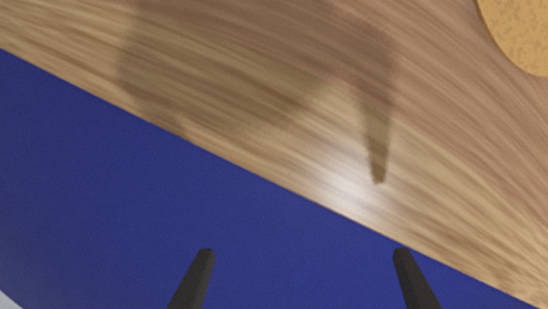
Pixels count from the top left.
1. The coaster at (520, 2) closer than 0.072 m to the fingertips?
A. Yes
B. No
B. No
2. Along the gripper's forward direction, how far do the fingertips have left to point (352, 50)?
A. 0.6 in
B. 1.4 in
B. 1.4 in
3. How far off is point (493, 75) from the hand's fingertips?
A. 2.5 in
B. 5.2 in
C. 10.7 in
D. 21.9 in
B. 5.2 in
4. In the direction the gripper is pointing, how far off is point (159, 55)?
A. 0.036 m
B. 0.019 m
A. 0.036 m
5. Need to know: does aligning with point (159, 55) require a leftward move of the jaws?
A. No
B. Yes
B. Yes
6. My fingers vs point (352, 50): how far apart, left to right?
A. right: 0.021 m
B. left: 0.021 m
A. right: 0.021 m
